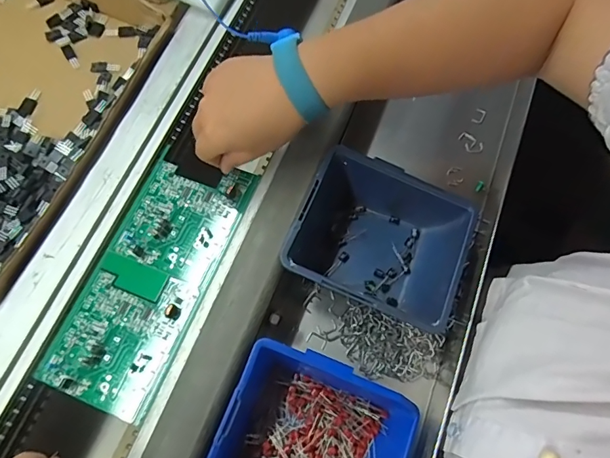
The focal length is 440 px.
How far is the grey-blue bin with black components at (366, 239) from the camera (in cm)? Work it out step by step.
Edge pixels: (302, 203), (462, 274)
Physical size ≈ 15.2 cm
Apparent size = sqrt((462 - 302)^2 + (274 - 203)^2) = 175 px
Distance from the camera = focal length * physical size / apparent size = 440 * 15.2 / 175 = 38.2 cm
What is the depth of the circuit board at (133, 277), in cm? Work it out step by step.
Edge pixels: (238, 171), (110, 415)
Physical size ≈ 22.7 cm
Apparent size = sqrt((238 - 110)^2 + (415 - 171)^2) = 276 px
Distance from the camera = focal length * physical size / apparent size = 440 * 22.7 / 276 = 36.2 cm
